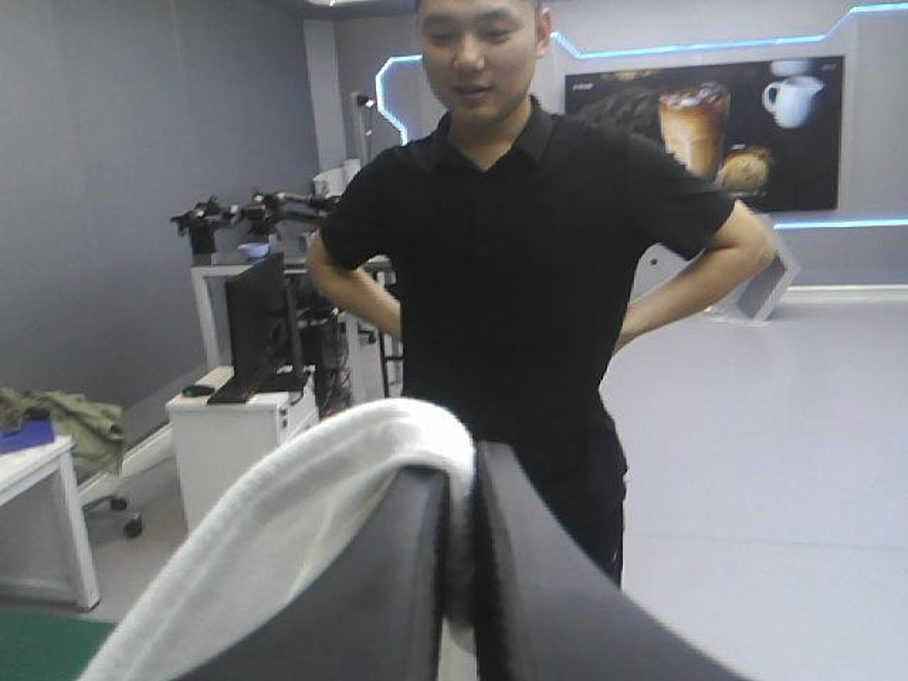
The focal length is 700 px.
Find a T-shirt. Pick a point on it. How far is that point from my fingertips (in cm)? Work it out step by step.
Where the fingertips would meet: pixel (460, 491), depth ≈ 12.2 cm
T-shirt: pixel (515, 256), depth ≈ 94.9 cm
Forward = object depth - fingertip depth = 94.9 - 12.2 = 82.7 cm
Right of the fingertips ≈ 8.4 cm
Down from the fingertips ≈ -10.2 cm
Straight-line distance = √(forward² + right² + down²) = √(82.7² + 8.4² + (-10.2)²) = 83.7 cm
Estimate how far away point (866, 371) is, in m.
3.71
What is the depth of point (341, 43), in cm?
572.0
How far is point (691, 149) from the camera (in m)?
4.99
